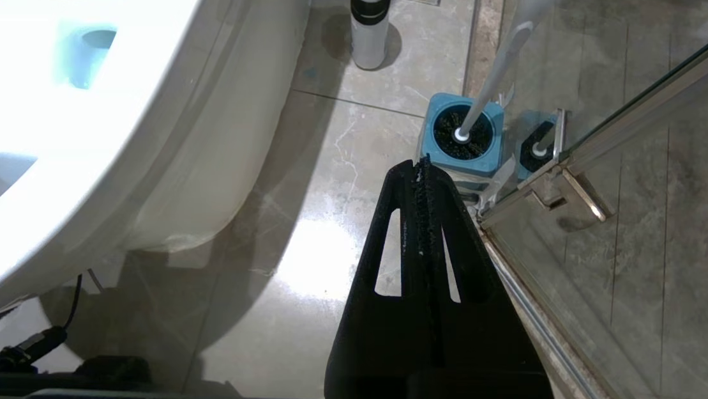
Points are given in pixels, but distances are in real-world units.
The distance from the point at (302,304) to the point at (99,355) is 12 inches.
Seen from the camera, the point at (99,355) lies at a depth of 25 inches.
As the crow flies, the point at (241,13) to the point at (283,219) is 14 inches.
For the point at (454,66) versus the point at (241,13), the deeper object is the point at (454,66).
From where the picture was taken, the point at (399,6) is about 30 inches away.
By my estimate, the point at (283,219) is 27 inches from the camera.
